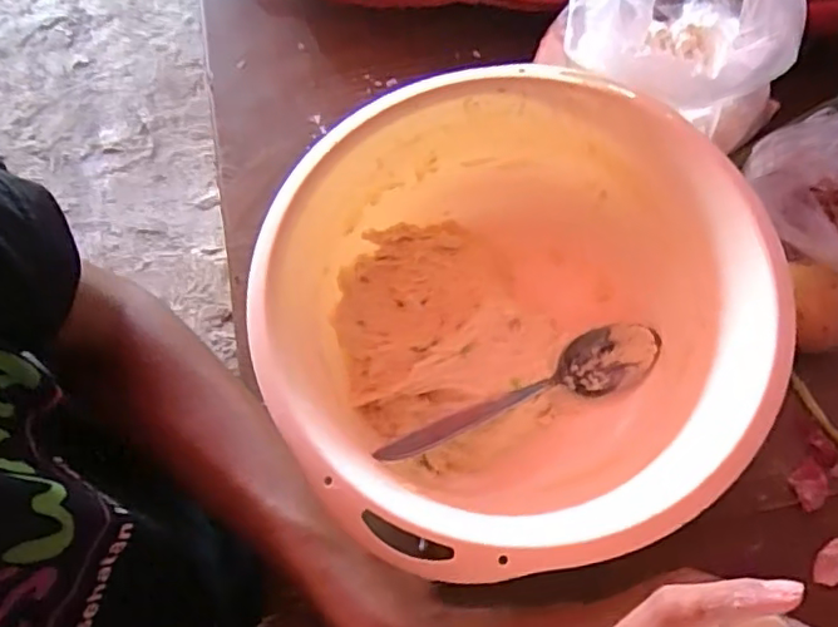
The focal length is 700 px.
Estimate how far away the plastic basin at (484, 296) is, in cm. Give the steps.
Edges: (246, 323), (794, 323)
Physical size across the view ≈ 29.0 cm
Size in pixels = 794 − 246 = 548 px
Depth = focal length × physical size ÷ size in pixels = 700 × 29.0 ÷ 548 = 37.0 cm
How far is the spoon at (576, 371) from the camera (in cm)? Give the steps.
Edges: (377, 450), (656, 360)
Physical size across the view ≈ 16.0 cm
Size in pixels = √((656 − 377)² + (450 − 360)²) = 293 px
Depth = focal length × physical size ÷ size in pixels = 700 × 16.0 ÷ 293 = 38.2 cm
